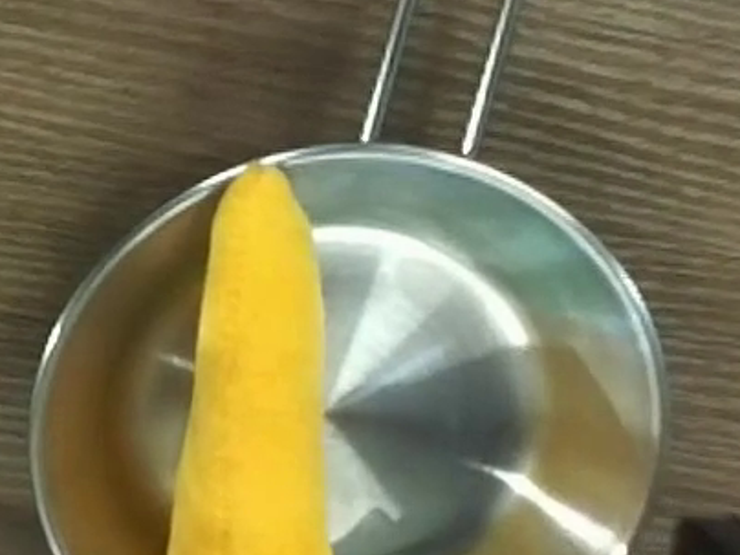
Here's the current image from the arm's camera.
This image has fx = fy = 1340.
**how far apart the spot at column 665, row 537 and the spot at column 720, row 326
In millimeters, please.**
56 millimeters

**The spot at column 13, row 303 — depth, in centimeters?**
31.4 centimeters

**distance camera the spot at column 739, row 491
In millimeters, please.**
350 millimeters

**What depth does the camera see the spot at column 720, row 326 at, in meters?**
0.337 meters

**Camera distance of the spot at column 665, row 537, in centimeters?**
35.3 centimeters

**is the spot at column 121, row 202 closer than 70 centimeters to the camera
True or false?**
True

